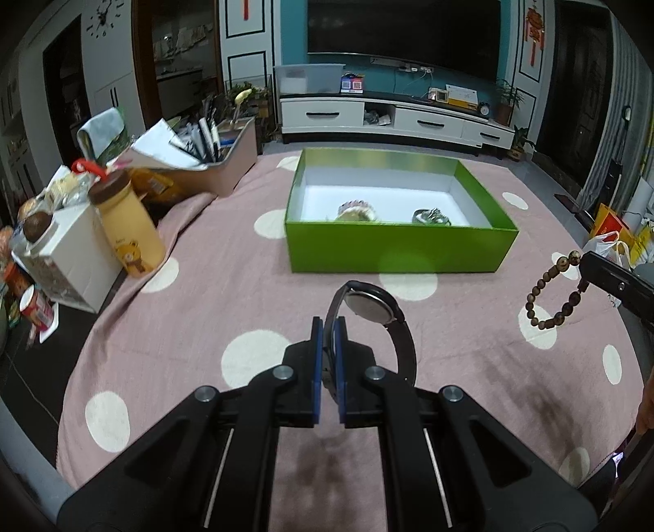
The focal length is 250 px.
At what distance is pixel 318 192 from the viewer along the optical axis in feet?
1.363

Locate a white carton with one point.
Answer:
[72, 262]

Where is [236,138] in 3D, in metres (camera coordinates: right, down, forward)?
(-0.183, -0.243, 0.441)

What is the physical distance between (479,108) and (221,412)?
2.526m

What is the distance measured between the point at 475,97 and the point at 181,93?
3.408 metres

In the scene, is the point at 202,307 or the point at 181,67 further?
the point at 181,67

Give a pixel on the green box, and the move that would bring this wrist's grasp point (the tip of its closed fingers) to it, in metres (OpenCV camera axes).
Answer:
(401, 250), offset (0.080, -0.045, 0.132)

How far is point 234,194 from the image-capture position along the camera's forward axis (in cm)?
41.8

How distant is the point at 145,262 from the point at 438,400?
0.351m

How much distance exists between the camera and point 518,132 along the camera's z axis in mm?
1731

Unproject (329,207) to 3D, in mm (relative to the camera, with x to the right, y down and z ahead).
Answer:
(4, -79, 382)

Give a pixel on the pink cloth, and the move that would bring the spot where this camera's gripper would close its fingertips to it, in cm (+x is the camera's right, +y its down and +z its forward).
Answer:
(204, 307), offset (-13.6, 1.9, 12.3)

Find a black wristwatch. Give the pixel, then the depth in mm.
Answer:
(370, 307), 136 mm

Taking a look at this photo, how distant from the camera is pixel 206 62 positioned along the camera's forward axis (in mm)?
2544

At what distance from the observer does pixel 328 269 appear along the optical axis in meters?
0.285

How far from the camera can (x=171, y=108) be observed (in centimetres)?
223.3

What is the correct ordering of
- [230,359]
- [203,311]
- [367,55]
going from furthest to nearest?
[367,55] > [203,311] > [230,359]

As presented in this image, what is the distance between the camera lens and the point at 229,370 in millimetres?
205

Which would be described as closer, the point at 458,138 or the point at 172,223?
the point at 172,223

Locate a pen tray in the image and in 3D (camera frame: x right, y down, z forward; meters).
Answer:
[213, 168], at (-0.192, -0.153, 0.374)

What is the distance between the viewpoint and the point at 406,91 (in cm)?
171.8

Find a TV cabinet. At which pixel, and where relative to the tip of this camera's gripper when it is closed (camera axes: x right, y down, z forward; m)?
(393, 119), offset (0.504, -1.101, 1.527)

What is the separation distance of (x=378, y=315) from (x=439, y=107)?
79.75 inches
